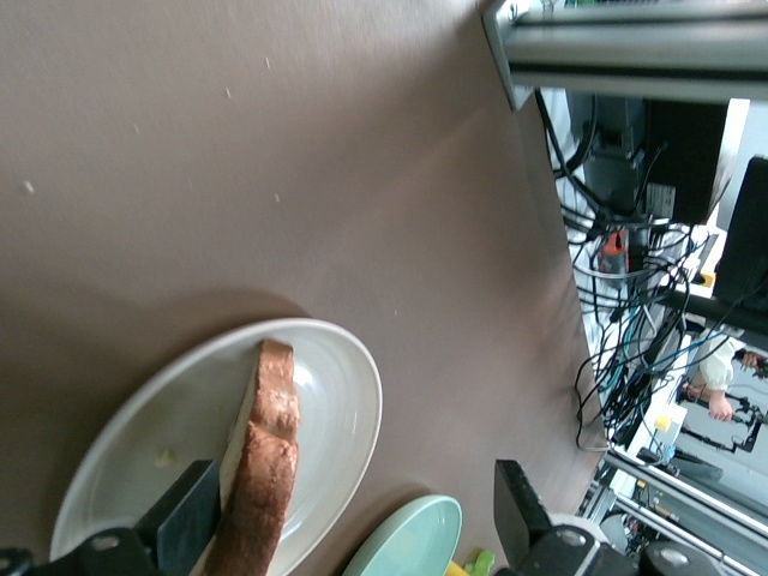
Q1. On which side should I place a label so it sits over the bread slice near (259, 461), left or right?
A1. Left.

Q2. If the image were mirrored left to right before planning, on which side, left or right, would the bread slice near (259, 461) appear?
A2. Right.

